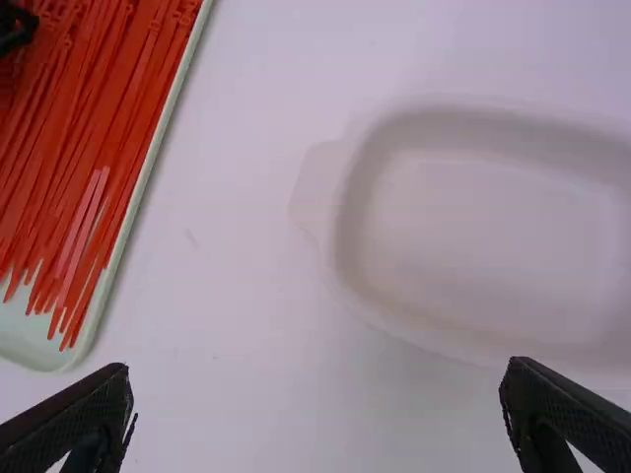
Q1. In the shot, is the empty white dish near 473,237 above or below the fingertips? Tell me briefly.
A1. In the shot, the empty white dish near 473,237 is above the fingertips.

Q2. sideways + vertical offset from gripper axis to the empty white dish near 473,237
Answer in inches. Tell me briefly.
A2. Go 3.9 inches to the right and 1.3 inches down.

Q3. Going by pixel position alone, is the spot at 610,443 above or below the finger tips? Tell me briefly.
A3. The spot at 610,443 appears below the finger tips in the picture.

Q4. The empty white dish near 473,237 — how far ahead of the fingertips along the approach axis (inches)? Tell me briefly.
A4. 6.0 inches in the pointing direction.

